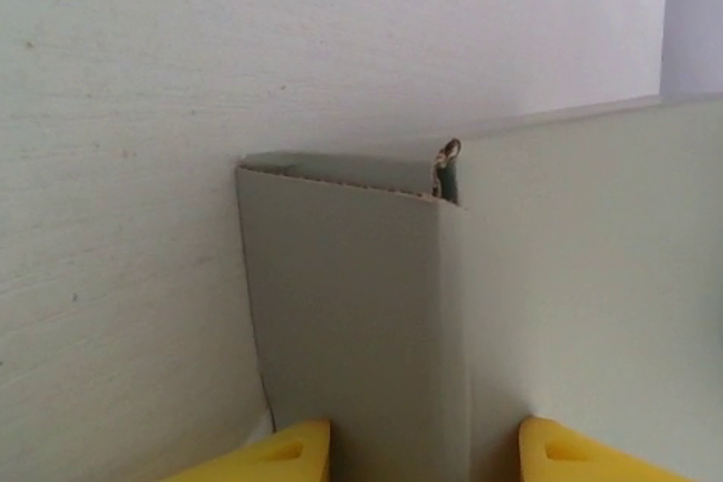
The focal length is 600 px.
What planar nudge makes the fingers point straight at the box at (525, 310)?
Adjust 16 millimetres right and 26 millimetres up.

